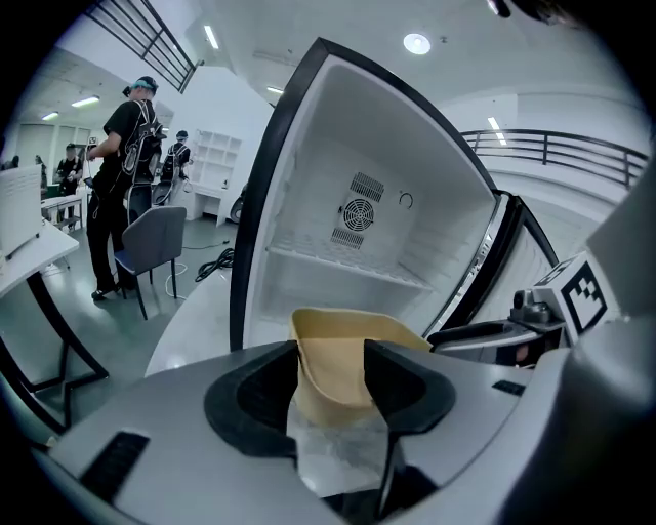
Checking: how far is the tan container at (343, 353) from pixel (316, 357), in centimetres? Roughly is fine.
3cm.
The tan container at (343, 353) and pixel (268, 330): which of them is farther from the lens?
Pixel (268, 330).
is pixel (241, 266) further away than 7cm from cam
Yes.
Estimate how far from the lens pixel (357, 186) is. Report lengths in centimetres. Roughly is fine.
35cm.
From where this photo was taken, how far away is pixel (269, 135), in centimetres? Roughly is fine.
11cm.
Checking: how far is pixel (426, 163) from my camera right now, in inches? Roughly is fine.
9in.
